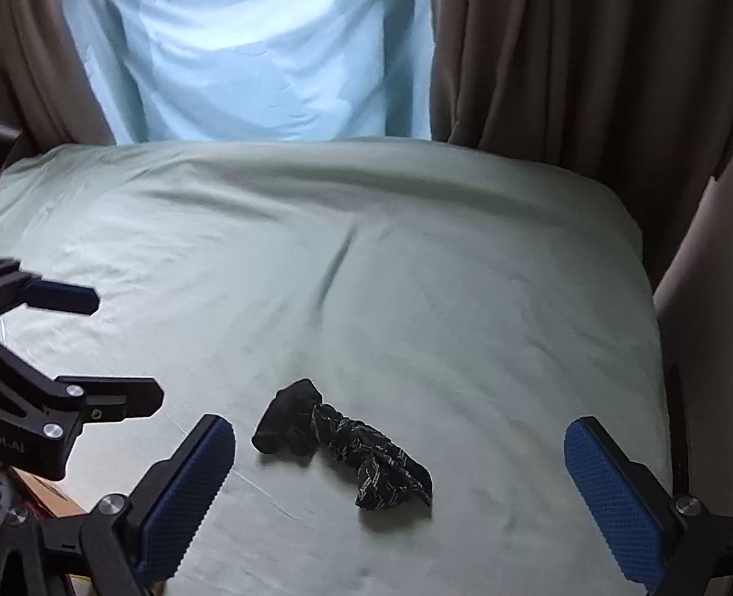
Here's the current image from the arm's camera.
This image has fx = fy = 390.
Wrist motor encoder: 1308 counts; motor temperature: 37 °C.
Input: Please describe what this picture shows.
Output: The picture shows a crumpled black patterned fabric item lying on a pale green sheet, with robotic gripper parts in the foreground and curtains behind.
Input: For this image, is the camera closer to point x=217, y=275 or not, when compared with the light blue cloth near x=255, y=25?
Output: Yes
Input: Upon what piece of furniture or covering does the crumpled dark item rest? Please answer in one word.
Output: Sheet
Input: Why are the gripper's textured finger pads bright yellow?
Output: They are blue, not yellow.
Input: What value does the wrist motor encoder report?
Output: 1308 counts
